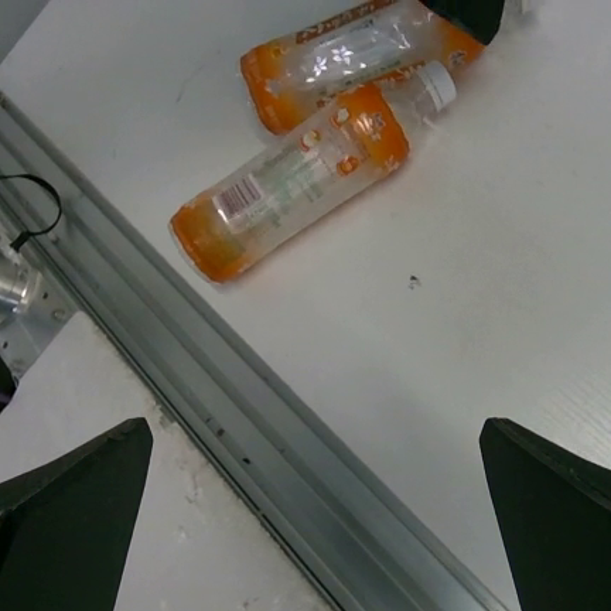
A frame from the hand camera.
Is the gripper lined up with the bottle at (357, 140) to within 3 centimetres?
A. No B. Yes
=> A.
